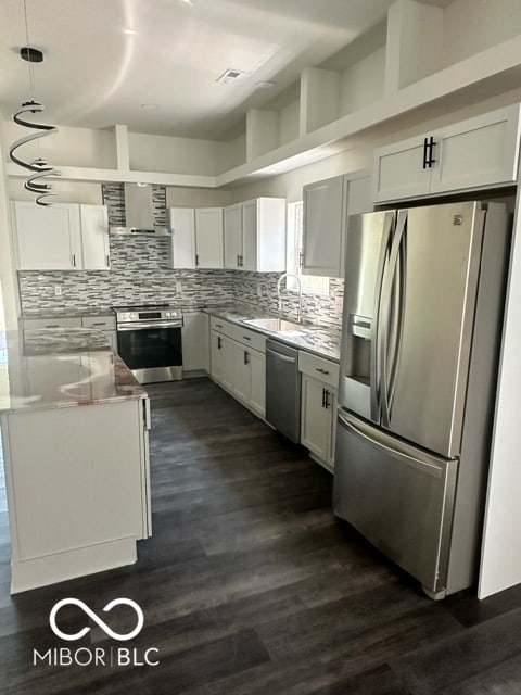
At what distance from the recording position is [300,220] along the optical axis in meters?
4.93

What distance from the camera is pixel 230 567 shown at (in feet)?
8.12

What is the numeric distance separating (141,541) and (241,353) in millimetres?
2529

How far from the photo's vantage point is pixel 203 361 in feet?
20.3

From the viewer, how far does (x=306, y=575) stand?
2414 mm

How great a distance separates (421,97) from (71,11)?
215 centimetres

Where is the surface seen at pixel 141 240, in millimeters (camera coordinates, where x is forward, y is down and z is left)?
(6109, -1383, 1537)

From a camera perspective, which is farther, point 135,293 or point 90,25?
point 135,293

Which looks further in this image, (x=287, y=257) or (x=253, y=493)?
(x=287, y=257)

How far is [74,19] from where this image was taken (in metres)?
2.95

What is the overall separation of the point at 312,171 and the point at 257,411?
2.35 metres

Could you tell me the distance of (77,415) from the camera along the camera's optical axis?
7.57 feet

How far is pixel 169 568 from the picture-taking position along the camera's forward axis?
2.47 meters

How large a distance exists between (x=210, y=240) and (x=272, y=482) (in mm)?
3637

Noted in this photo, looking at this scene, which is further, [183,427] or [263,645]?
[183,427]

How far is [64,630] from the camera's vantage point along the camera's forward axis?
2057mm

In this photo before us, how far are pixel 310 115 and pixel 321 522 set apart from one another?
123 inches

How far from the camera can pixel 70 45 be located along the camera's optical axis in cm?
333

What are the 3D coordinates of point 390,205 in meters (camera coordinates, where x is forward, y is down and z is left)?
(2.73, -0.82, -0.75)

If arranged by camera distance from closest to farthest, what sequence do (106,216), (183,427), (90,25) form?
1. (90,25)
2. (183,427)
3. (106,216)

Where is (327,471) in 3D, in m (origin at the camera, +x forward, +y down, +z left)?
(3.55, 0.94, -0.50)

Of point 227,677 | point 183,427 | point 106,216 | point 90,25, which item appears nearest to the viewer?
point 227,677

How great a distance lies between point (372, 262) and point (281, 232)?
2.70 meters
